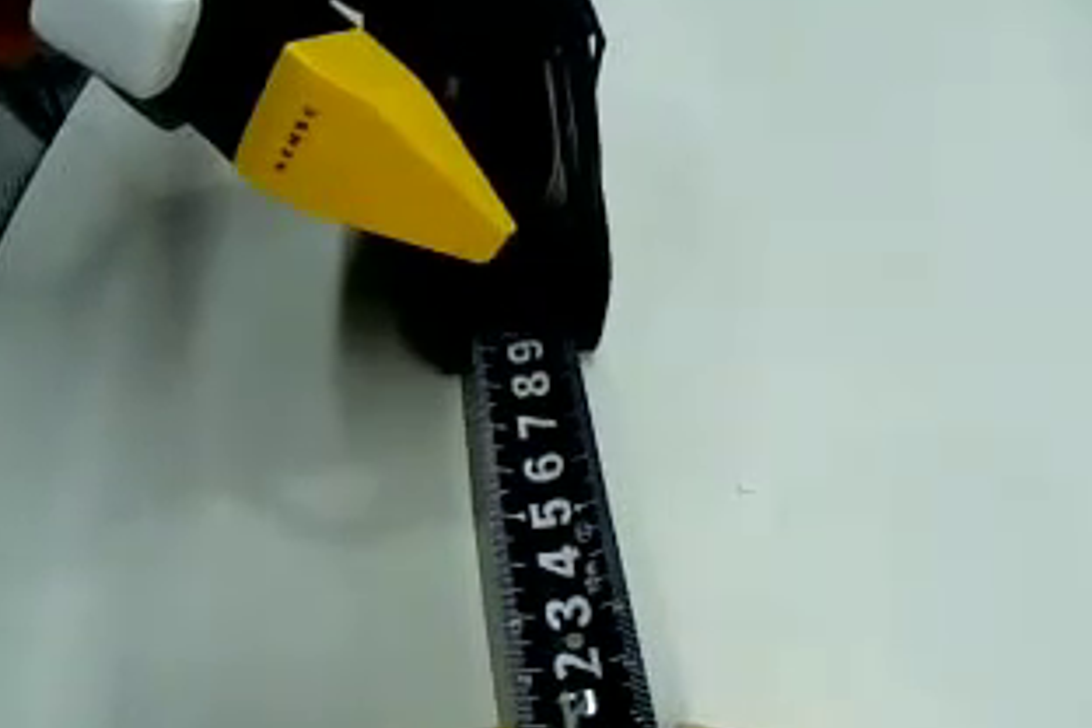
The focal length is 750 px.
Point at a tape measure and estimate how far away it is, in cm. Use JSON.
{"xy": [558, 600], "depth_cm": 12.7}
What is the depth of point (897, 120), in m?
0.22
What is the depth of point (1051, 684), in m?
0.12
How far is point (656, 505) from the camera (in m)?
0.15
